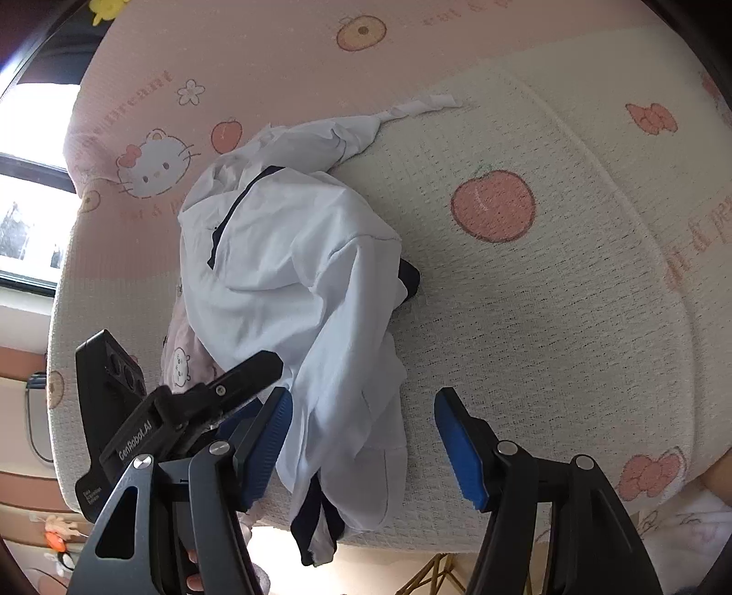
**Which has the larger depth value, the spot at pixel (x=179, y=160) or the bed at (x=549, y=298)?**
That would be the spot at pixel (x=179, y=160).

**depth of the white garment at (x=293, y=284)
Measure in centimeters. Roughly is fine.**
Roughly 14 cm.

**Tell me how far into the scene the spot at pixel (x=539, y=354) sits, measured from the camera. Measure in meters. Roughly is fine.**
Somewhere near 0.15 m.

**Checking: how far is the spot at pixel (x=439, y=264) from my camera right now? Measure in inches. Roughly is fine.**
Its depth is about 7 in.

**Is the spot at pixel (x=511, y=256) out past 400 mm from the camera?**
nope

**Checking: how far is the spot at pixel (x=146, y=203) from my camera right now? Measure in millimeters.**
It's roughly 385 mm from the lens.

